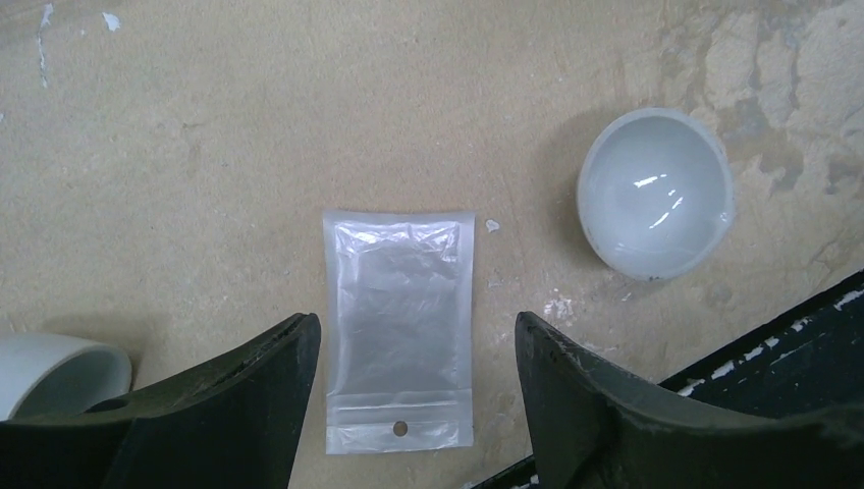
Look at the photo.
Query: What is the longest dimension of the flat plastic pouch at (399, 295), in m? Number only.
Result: 0.097
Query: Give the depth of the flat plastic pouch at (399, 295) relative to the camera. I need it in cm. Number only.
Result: 17.9
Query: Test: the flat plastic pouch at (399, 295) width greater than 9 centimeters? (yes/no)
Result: no
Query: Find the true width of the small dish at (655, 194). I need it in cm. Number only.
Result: 6.6
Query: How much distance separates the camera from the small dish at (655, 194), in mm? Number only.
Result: 184
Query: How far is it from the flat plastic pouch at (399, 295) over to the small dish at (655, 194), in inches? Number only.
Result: 4.5
